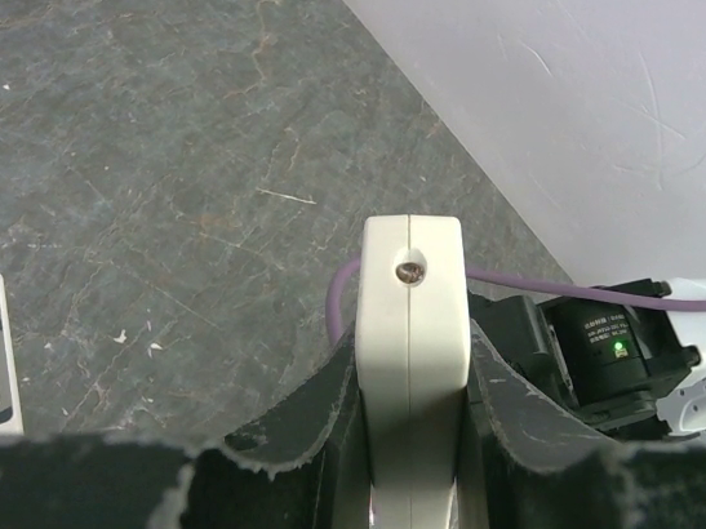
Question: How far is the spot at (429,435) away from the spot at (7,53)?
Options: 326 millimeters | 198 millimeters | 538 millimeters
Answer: 538 millimeters

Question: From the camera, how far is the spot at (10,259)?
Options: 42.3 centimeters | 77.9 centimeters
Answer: 42.3 centimeters

